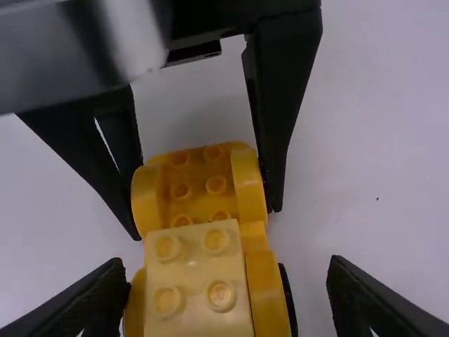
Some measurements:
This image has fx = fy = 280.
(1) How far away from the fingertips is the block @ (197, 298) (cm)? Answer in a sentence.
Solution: From the end effector fingertips to the block @ (197, 298) it is 1.5 cm.
